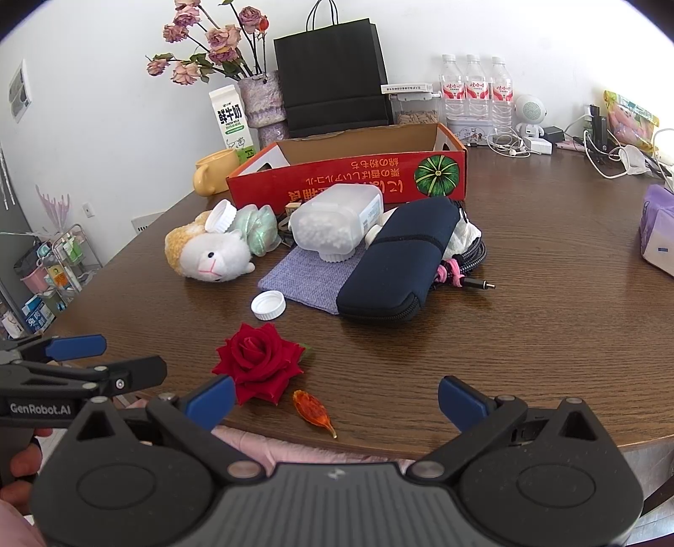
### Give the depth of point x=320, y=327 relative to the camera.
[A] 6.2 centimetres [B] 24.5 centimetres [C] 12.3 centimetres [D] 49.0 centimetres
B

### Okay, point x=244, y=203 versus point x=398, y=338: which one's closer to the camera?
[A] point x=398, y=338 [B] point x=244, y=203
A

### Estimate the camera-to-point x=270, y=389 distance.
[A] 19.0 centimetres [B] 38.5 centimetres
A

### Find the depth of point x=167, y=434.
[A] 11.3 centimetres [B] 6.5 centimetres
B

